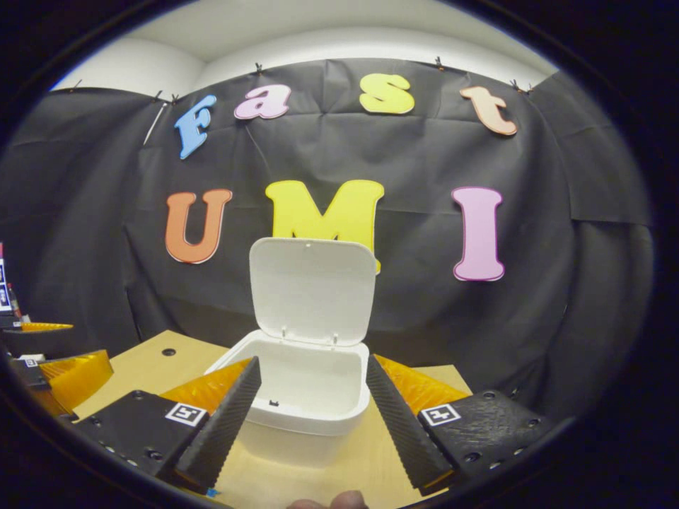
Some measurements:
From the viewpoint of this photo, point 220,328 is 657 mm away.
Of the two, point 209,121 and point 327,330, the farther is point 209,121.
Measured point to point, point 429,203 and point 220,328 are 804 mm apart.
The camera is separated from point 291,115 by 648 mm.
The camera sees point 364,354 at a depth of 315 mm.
